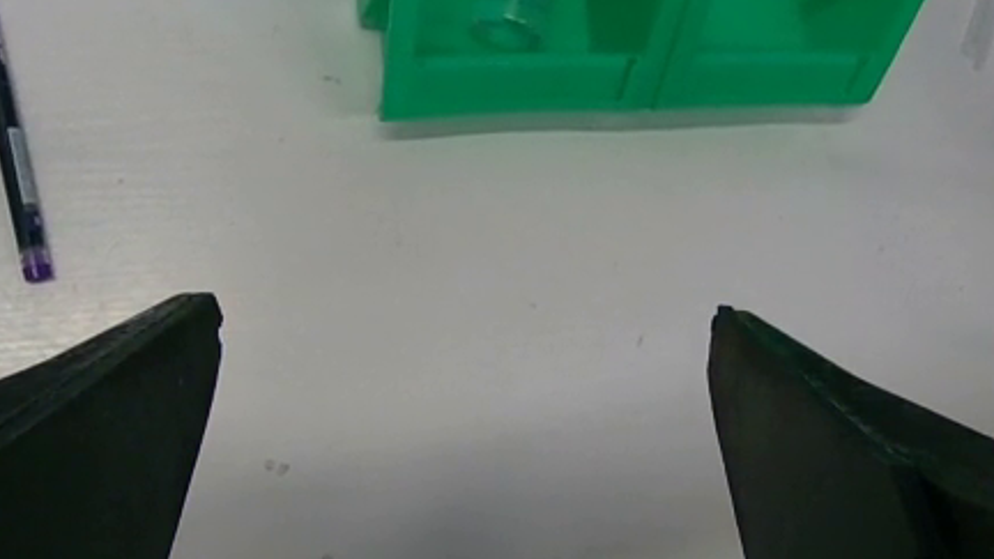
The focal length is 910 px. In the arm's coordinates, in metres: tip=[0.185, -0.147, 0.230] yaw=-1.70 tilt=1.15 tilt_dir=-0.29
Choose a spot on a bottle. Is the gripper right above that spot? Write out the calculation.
Bottle: at (511, 8)
Going straight down, the gripper lands at: (296, 392)
Gap right in the image ≈ 0.077 m
Gap up in the image ≈ 0.161 m
Image right, in the arm's axes = (cos(yaw), sin(yaw)) = (cos(-1.70), sin(-1.70)) = (-0.129, -0.992)
Image up, in the arm's axes = (-sin(yaw), cos(yaw)) = (0.992, -0.129)
Move = gap right · image right + gap up · image up = 0.077 · (-0.129, -0.992) + 0.161 · (0.992, -0.129) = (0.150, -0.097) m
New position = tip + move = (0.185, -0.147) + (0.150, -0.097) = (0.335, -0.244) m
Length of the move = √(0.150² + (-0.097)²) = 0.179 m
Lined up (within 0.02 m)? 0.179 ≥ 0.02, so no
